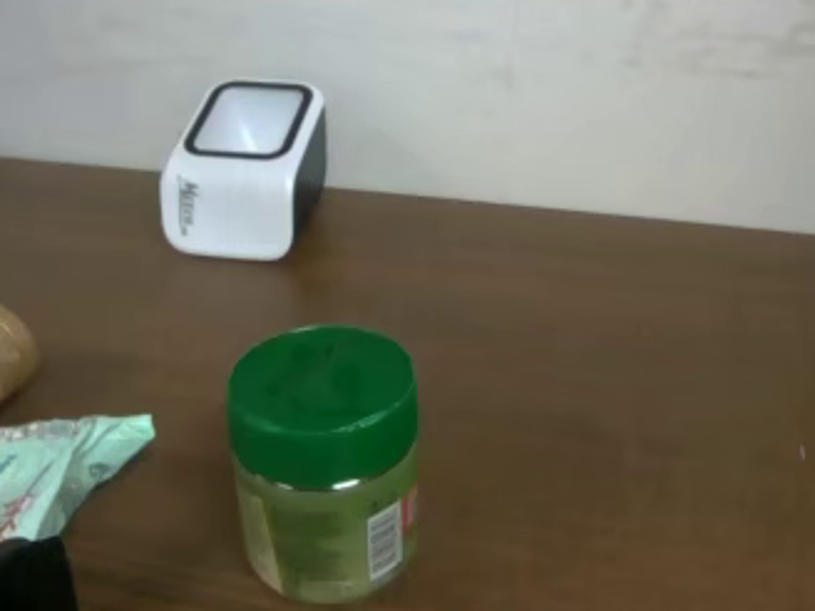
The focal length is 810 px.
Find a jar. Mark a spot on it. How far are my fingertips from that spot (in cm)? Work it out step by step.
Where the fingertips would meet: at (448, 587), depth ≈ 9.5 cm
Jar: at (321, 396), depth ≈ 27.4 cm
Ahead = object depth - fingertip depth = 27.4 - 9.5 = 17.9 cm
Right of the fingertips ≈ -4.3 cm
Down from the fingertips ≈ 0.1 cm
Straight-line distance = √(ahead² + right² + down²) = √(17.9² + (-4.3)² + 0.1²) = 18.4 cm
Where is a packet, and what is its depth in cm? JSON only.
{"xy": [36, 468], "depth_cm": 30.3}
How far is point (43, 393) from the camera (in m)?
0.409
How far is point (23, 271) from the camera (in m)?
0.521
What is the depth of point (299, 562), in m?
0.285
